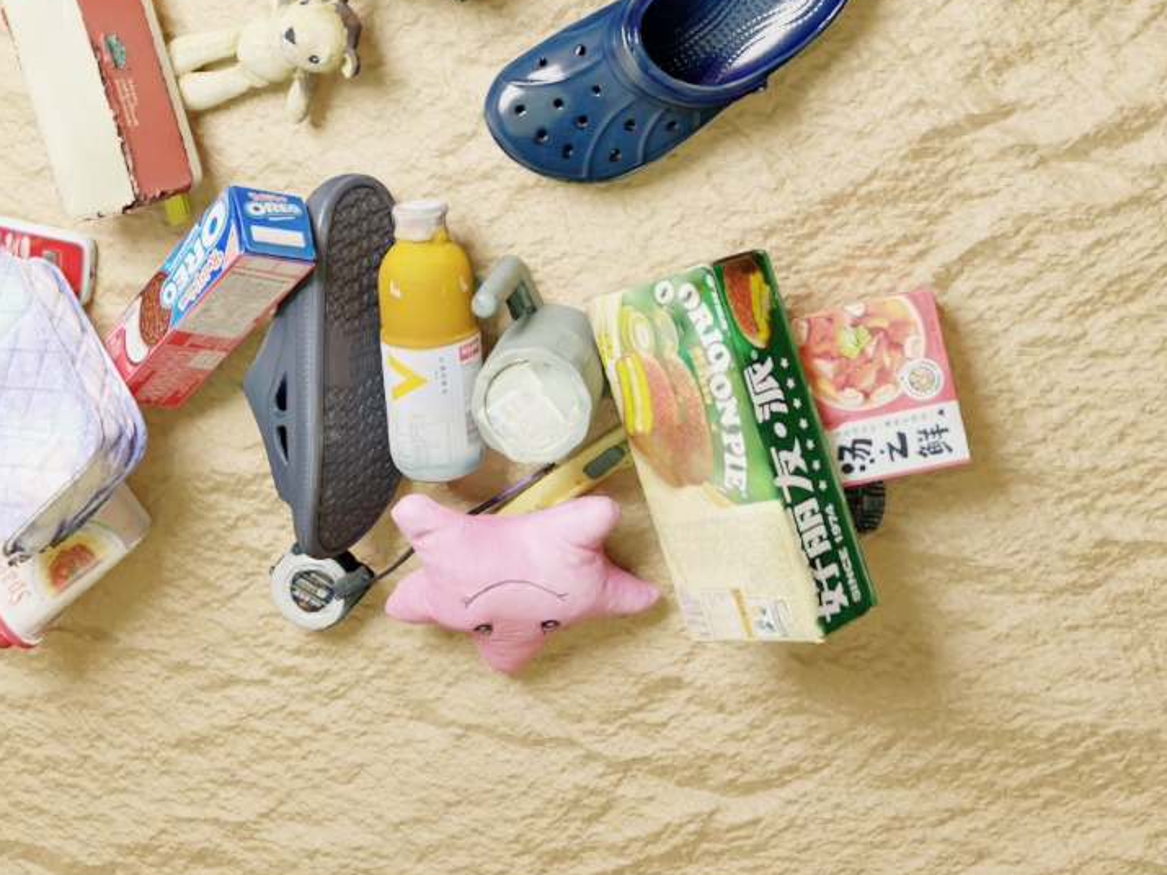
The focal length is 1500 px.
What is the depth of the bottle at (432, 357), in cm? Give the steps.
Edges: (425, 198), (435, 482)
Actual size across the view ≈ 19.2 cm
Size in the image = √((435 - 425)² + (482 - 198)²) = 284 px
Distance = focal length × actual size / size in the image = 1500 × 19.2 / 284 = 101.4 cm
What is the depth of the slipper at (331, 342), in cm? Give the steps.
Edges: (324, 182), (334, 556)
Actual size across the view ≈ 26.0 cm
Size in the image = √((334 - 324)² + (556 - 182)²) = 374 px
Distance = focal length × actual size / size in the image = 1500 × 26.0 / 374 = 104.3 cm
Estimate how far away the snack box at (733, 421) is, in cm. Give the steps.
Edges: (673, 274), (792, 642)
Actual size across the view ≈ 24.6 cm
Size in the image = √((792 - 673)² + (642 - 274)²) = 387 px
Distance = focal length × actual size / size in the image = 1500 × 24.6 / 387 = 95.3 cm
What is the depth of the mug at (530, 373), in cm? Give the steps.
Edges: (520, 258), (522, 464)
Actual size across the view ≈ 13.7 cm
Size in the image = √((522 - 520)² + (464 - 258)²) = 206 px
Distance = focal length × actual size / size in the image = 1500 × 13.7 / 206 = 99.8 cm
